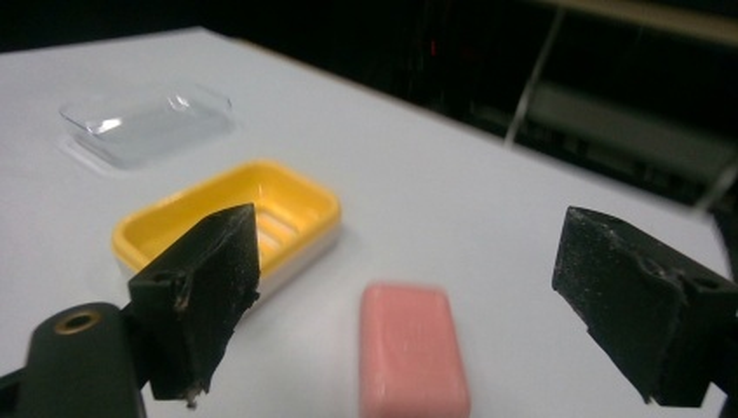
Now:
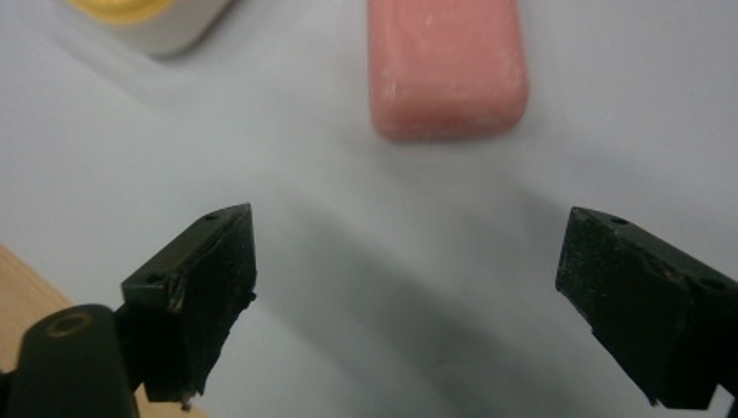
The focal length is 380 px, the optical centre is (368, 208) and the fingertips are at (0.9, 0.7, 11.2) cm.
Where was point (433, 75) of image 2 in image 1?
[409, 386]
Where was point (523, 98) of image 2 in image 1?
[467, 409]
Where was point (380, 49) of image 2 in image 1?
[373, 362]
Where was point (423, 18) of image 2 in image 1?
[402, 345]
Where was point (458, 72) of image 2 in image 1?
[426, 385]
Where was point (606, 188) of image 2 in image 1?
out of view
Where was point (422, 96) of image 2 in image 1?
[402, 400]
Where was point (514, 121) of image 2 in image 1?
out of view
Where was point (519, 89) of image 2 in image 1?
[465, 403]
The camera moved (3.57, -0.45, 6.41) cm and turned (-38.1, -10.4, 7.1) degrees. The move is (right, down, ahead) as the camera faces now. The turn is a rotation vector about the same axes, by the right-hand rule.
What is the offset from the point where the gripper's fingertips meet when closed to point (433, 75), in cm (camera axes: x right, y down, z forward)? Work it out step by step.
Match in image 1: (409, 386)
Lens distortion: small
Corrected for the turn = (409, 386) rotated by (38.1, 10.4, -7.1) degrees = (483, 111)
Parallax in x = 483 - 433 = 50 px
Pixels from centre = 483 - 368 = 115 px
Depth = (focal length * move right - pixels from centre * move ahead) / parallax = (380 * 3.57 - 115 * 6.41) / 50 = (1356.6 - 737.15) / 50 = 619.45 / 50 = 12.4 cm
Right of the camera = (x - centre x) * depth / focal length = (433 - 368) * 12.4 / 380 = 2.1 cm
Down from the camera = (y - centre y) * depth / focal length = (75 - 208) * 12.4 / 380 = -4.3 cm
From the fingertips = (right, down, depth) - fingertips = (2.1, -4.3, 12.4) - (0.9, 0.7, 11.2) = (1.2, -5.0, 1.2) cm
Between the fingers? no
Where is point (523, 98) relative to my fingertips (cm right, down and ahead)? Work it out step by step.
Match in image 1: (467, 409)
Lens distortion: small, but the parallax is too slight for a reliable depth
Estimated depth ~ 11.8 cm
Right of the camera = (x - centre x) * depth / focal length = (523 - 368) * 11.8 / 380 = 4.8 cm
Down from the camera = (y - centre y) * depth / focal length = (98 - 208) * 11.8 / 380 = -3.4 cm
From the fingertips = (right, down, depth) - fingertips = (4.8, -3.4, 11.8) - (0.9, 0.7, 11.2) = (3.9, -4.1, 0.6) cm
Between the fingers? no
